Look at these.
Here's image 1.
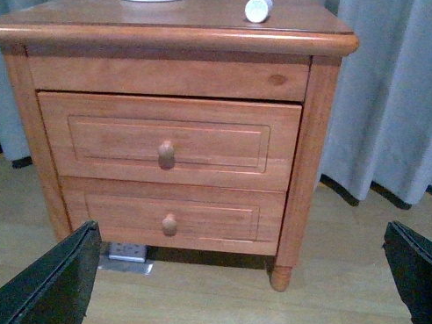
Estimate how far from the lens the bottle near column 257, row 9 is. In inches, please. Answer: 17.2 inches
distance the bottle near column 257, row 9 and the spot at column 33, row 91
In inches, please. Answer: 13.1 inches
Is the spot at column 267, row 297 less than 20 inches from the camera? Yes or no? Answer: No
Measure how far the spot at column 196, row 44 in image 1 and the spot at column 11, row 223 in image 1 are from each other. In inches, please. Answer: 27.1 inches
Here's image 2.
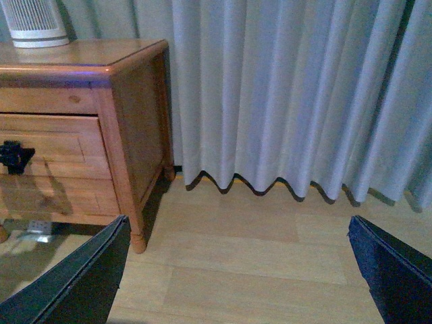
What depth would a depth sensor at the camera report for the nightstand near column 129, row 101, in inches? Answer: 22.2 inches
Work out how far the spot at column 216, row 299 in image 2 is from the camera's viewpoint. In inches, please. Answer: 24.8 inches
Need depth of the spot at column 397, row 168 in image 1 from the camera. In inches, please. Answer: 34.8 inches
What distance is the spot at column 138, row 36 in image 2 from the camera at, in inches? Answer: 31.0 inches
